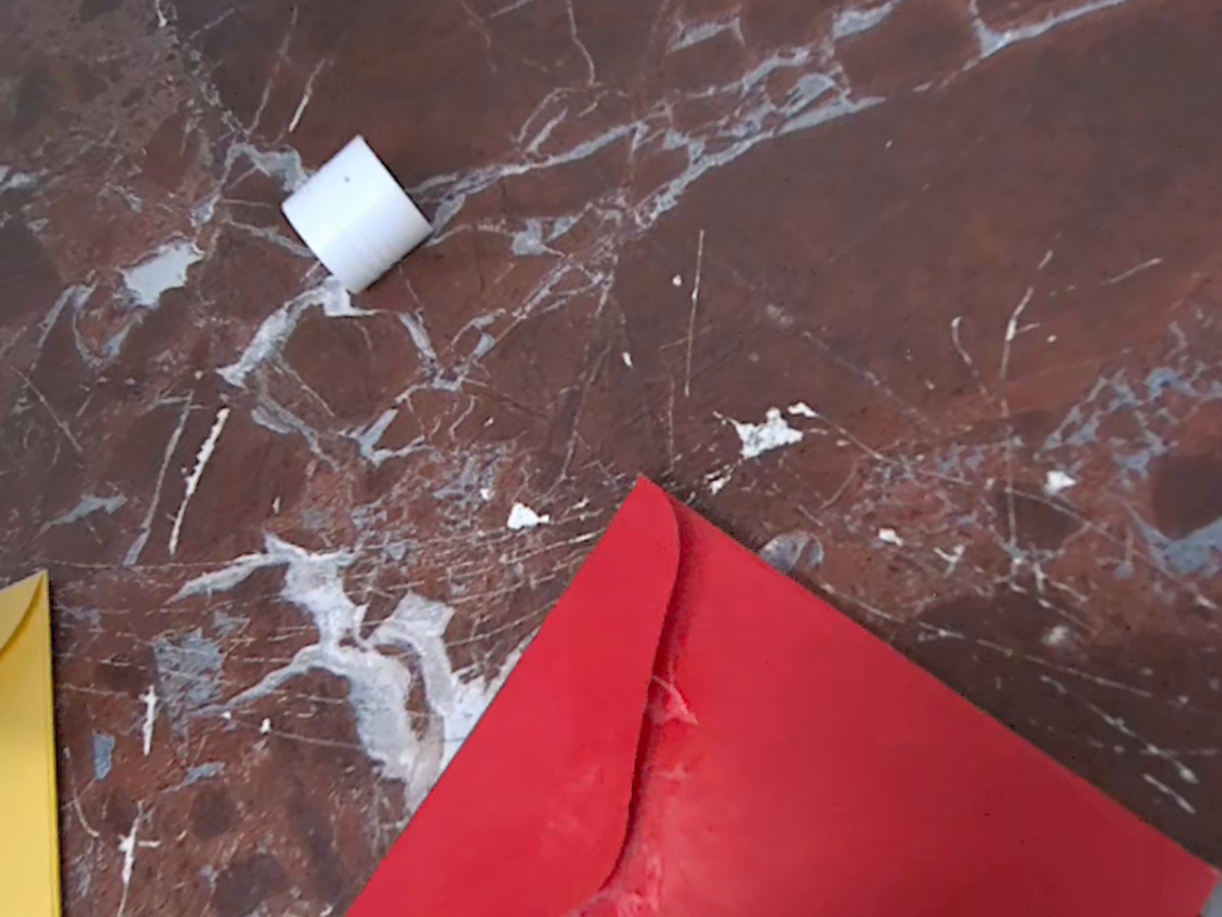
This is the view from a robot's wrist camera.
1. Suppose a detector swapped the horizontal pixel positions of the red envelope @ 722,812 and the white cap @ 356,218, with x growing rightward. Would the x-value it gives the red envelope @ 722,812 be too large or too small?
too small
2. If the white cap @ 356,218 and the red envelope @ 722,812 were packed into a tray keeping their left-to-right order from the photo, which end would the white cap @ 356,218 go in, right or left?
left
